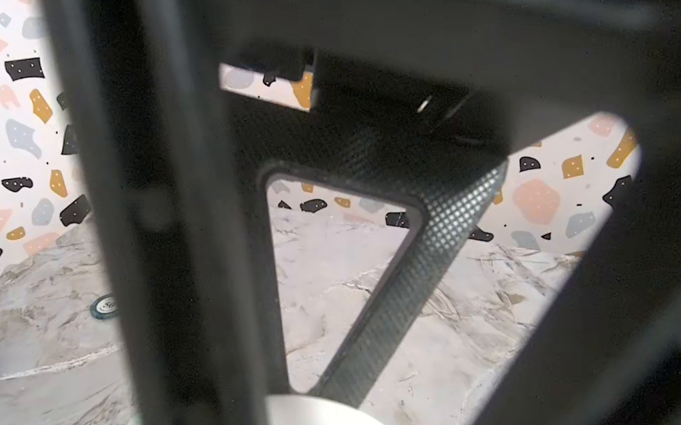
Prompt: Taking the spot at pixel 370,351 as the reference, how far behind it is the spot at pixel 10,162 in depth (millimeters)?
Response: 449 millimetres

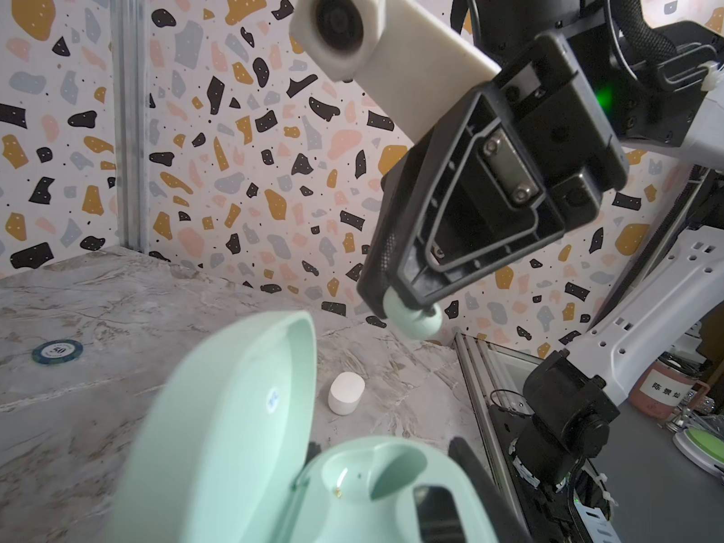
Prompt: Taking the spot at pixel 413,391 as the reference, how far behind it is the spot at pixel 154,233 in depth (millimeters)?
Response: 236 millimetres

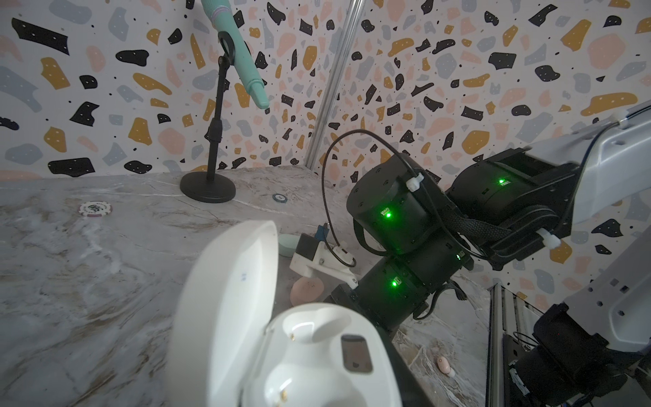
Prompt: Taking the spot at pixel 66,365 as the reference, how far behind it is the spot at pixel 168,296 in depth (millimeters)?
Response: 85 millimetres

